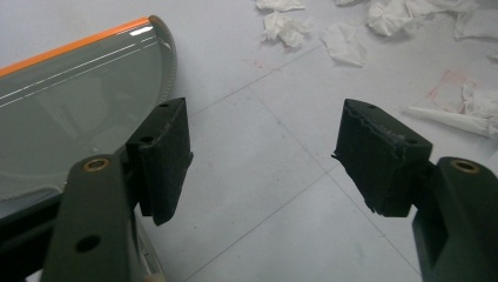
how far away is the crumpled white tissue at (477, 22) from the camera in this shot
Approx. 24.4 centimeters.
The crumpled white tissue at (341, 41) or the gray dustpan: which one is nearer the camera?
The gray dustpan.
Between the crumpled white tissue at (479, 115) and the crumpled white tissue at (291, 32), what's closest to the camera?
The crumpled white tissue at (479, 115).
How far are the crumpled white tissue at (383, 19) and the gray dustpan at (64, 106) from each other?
Approx. 28.3 centimeters.
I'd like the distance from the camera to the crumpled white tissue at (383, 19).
Approx. 23.5 centimeters.
